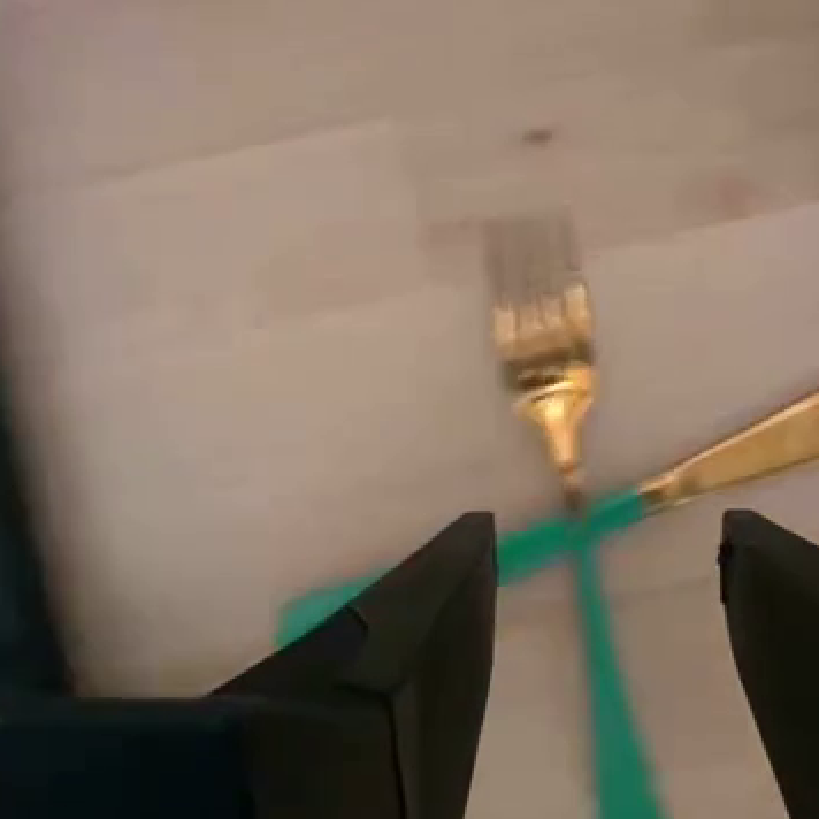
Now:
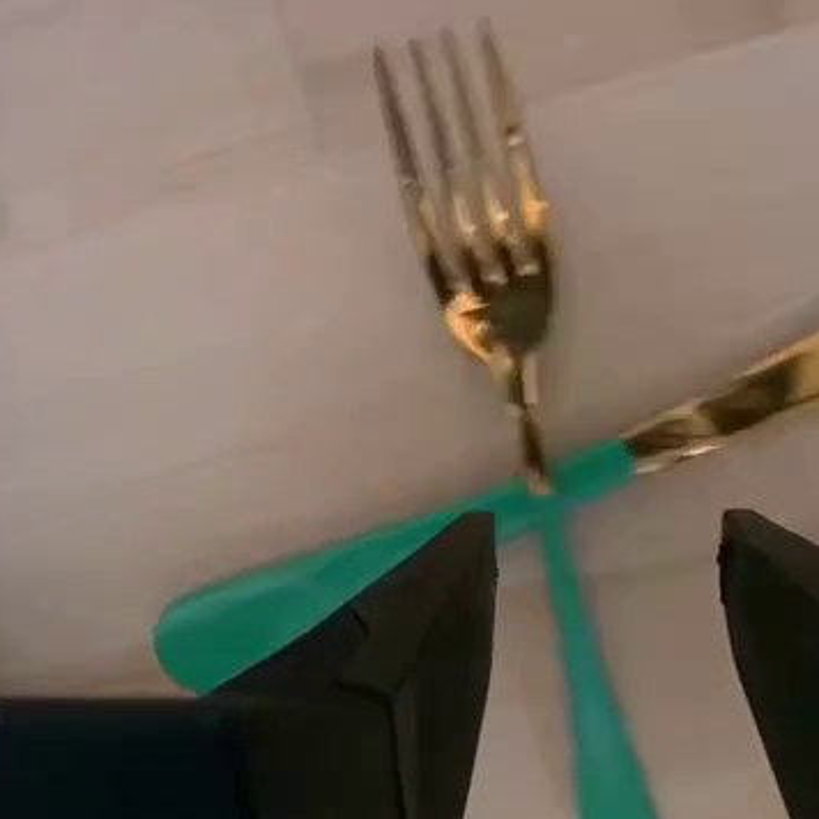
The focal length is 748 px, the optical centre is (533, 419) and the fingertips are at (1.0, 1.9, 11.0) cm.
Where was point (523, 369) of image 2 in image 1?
[566, 436]
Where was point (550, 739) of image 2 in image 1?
[573, 739]
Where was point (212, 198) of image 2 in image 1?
[354, 308]
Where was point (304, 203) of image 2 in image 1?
[419, 313]
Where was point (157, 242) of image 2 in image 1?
[309, 336]
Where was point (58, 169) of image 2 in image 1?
[246, 283]
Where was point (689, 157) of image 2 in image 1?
[690, 294]
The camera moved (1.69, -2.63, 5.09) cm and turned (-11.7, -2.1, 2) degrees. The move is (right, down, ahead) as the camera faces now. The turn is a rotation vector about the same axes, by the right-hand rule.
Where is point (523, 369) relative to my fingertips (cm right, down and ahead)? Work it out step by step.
Same point in image 1: (566, 436)
Lens distortion: small
Corrected for the turn = (566, 436) rotated by (11.7, 2.1, -2) degrees = (592, 280)
Disparity in y = 280 − 369 = -89 px
Pixels from centre = 280 − 419 = -139 px
Depth = (focal length × move down − pixels from centre × move ahead) ÷ disparity = (748 × (-2.63) − (-139) × 5.09) ÷ (-89) = (-1967.24 − (-707.51)) ÷ (-89) = -1259.73 ÷ (-89) = 14.2 cm
Right of the camera = (x − centre x) × depth ÷ focal length = (523 − 533) × 14.2 ÷ 748 = -0.2 cm
Down from the camera = (y − centre y) × depth ÷ focal length = (369 − 419) × 14.2 ÷ 748 = -0.9 cm
From the fingertips = (right, down, depth) − fingertips = (-0.2, -0.9, 14.2) − (1.0, 1.9, 11.0) = (-1.2, -2.8, 3.2) cm
Between the fingers? no
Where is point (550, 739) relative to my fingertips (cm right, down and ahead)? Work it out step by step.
Same point in image 1: (573, 739)
Lens distortion: small
Corrected for the turn = (573, 739) rotated by (11.7, 2.1, -2) degrees = (605, 569)
Disparity in y = 569 − 739 = -170 px
Pixels from centre = 569 − 419 = 150 px
Depth = (focal length × move down − pixels from centre × move ahead) ÷ disparity = (748 × (-2.63) − 150 × 5.09) ÷ (-170) = (-1967.24 − 763.5) ÷ (-170) = -2730.74 ÷ (-170) = 16.1 cm
Right of the camera = (x − centre x) × depth ÷ focal length = (550 − 533) × 16.1 ÷ 748 = 0.4 cm
Down from the camera = (y − centre y) × depth ÷ focal length = (739 − 419) × 16.1 ÷ 748 = 6.9 cm
From the fingertips = (right, down, depth) − fingertips = (0.4, 6.9, 16.1) − (1.0, 1.9, 11.0) = (-0.6, 5.0, 5.1) cm
Between the fingers? no
